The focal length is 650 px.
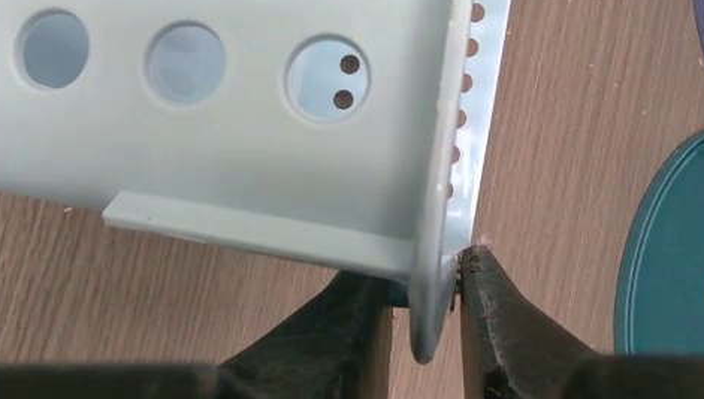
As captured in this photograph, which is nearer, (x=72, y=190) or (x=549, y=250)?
(x=72, y=190)

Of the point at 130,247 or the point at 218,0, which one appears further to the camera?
the point at 130,247

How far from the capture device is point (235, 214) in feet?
0.332

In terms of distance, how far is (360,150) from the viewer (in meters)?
0.097

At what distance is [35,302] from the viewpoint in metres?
0.234

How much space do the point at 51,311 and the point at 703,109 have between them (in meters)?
0.421

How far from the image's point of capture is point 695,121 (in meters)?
0.434

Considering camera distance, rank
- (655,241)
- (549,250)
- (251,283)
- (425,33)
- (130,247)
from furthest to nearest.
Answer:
(655,241)
(549,250)
(251,283)
(130,247)
(425,33)

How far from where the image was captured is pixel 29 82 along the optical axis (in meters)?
0.108

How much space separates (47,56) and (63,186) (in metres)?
0.021

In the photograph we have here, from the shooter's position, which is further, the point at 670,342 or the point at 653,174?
the point at 653,174

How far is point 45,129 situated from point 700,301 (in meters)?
0.367

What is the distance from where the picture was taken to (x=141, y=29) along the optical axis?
0.103 m

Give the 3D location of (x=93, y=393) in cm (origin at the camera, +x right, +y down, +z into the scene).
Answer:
(-1.3, 1.0, 3.6)

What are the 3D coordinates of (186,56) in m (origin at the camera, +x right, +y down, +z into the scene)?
(-0.026, -0.023, 0.105)

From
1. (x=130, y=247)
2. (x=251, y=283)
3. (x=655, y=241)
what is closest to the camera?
(x=130, y=247)

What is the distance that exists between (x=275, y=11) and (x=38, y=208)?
164 millimetres

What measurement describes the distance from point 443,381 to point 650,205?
0.185m

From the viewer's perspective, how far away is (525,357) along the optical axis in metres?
0.079

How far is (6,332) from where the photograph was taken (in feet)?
0.755

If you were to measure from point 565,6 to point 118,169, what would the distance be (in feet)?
1.017

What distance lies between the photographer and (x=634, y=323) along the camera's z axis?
397 mm

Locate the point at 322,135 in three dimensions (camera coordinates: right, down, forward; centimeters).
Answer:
(-0.4, -1.0, 9.8)
